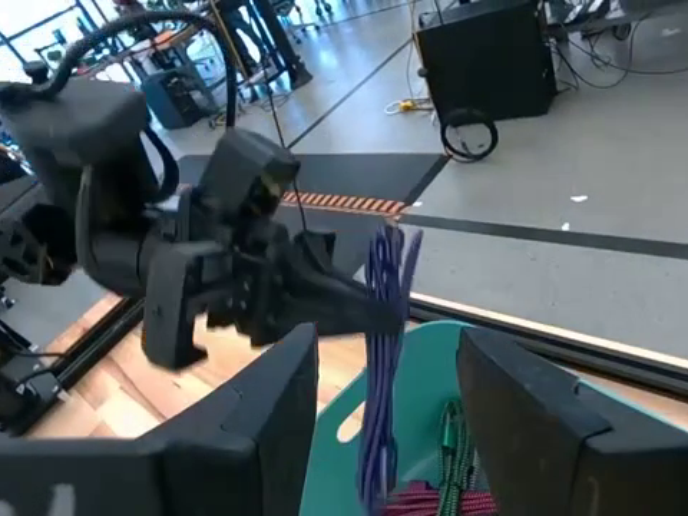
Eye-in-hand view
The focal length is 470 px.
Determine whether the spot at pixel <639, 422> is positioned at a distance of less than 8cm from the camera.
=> yep
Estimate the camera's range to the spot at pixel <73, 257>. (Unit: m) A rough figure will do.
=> around 0.31m
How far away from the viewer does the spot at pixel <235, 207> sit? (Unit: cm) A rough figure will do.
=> around 27cm
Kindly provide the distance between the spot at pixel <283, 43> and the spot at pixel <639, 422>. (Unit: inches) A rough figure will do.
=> around 207in
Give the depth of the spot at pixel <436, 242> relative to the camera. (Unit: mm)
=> around 2062mm
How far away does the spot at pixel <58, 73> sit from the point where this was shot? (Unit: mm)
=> around 248mm
